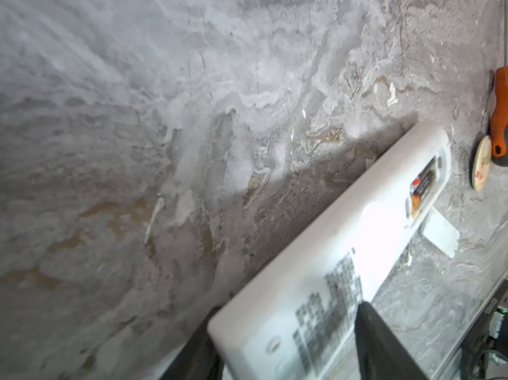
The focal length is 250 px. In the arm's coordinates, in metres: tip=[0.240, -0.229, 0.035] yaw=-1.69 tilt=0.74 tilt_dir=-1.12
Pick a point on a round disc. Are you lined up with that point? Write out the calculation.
Round disc: pixel (482, 158)
Spot straight below the gripper: (288, 320)
Error right in the picture ≈ 0.267 m
Error up in the picture ≈ 0.051 m
Picture right, in the arm's axes = (cos(yaw), sin(yaw)) = (cos(-1.69), sin(-1.69)) = (-0.119, -0.993)
Picture up, in the arm's axes = (-sin(yaw), cos(yaw)) = (0.993, -0.119)
Move = error right × picture right + error up × picture up = 0.267 × (-0.119, -0.993) + 0.051 × (0.993, -0.119) = (0.019, -0.271) m
Target = tip + move = (0.240, -0.229) + (0.019, -0.271) = (0.259, -0.500) m
Length of the move = √(0.019² + (-0.271)²) = 0.272 m
Lined up (within 0.02 m)? 0.272 ≥ 0.02, so no
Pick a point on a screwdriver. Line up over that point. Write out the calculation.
Screwdriver: pixel (507, 127)
Spot straight below the gripper: (288, 320)
Error right in the picture ≈ 0.297 m
Error up in the picture ≈ 0.082 m
Picture right, in the arm's axes = (cos(yaw), sin(yaw)) = (cos(-1.69), sin(-1.69)) = (-0.119, -0.993)
Picture up, in the arm's axes = (-sin(yaw), cos(yaw)) = (0.993, -0.119)
Move = error right × picture right + error up × picture up = 0.297 × (-0.119, -0.993) + 0.082 × (0.993, -0.119) = (0.046, -0.305) m
Target = tip + move = (0.240, -0.229) + (0.046, -0.305) = (0.286, -0.534) m
Length of the move = √(0.046² + (-0.305)²) = 0.308 m
Lined up to begin with (within 0.02 m)? 0.308 ≥ 0.02, so no
